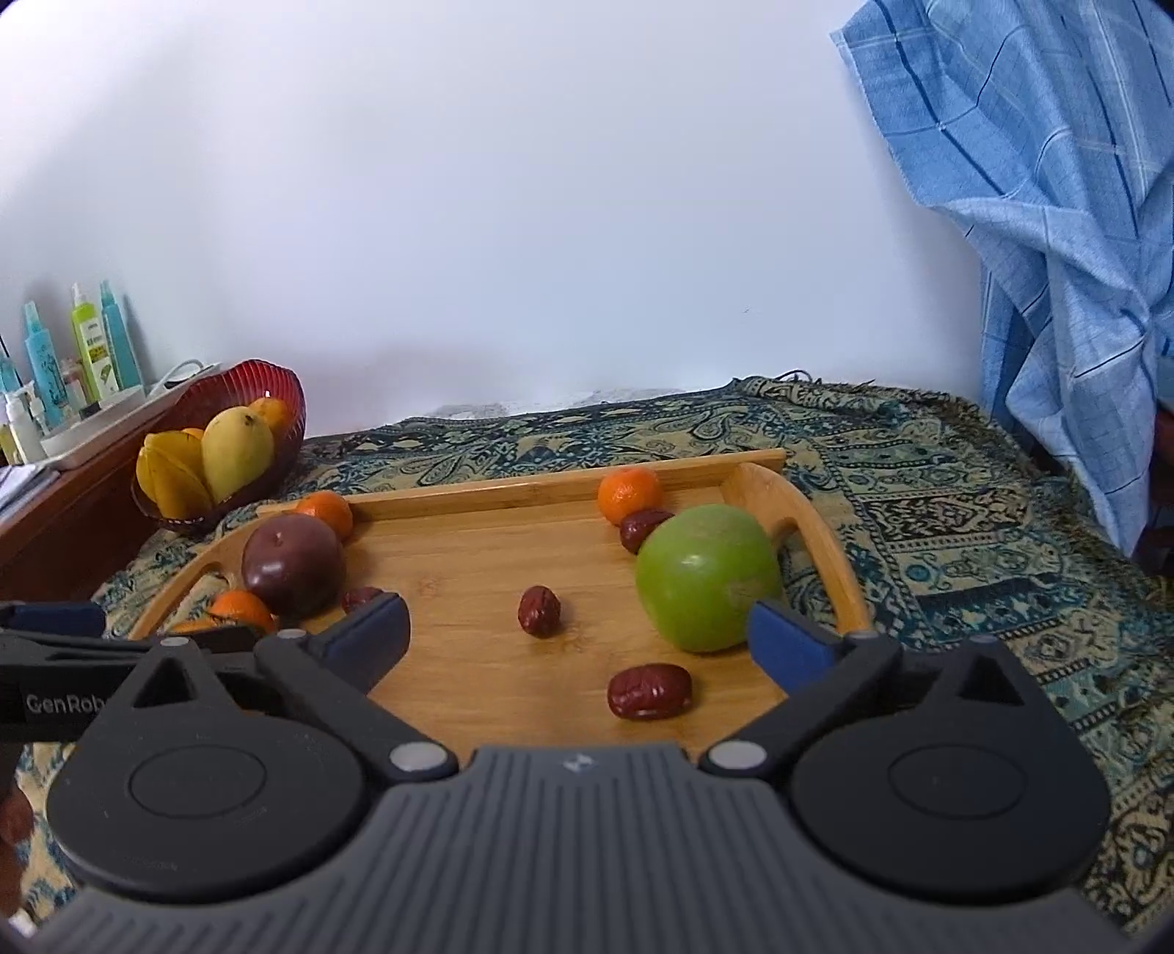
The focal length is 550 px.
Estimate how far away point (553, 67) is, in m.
0.473
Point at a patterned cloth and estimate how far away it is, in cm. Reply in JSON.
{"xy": [963, 541], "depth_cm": 25.1}
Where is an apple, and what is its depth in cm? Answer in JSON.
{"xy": [706, 564], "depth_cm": 19.6}
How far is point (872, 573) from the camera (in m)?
0.245
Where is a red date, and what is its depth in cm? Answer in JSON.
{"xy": [658, 690], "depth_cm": 18.3}
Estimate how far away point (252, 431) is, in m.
0.422
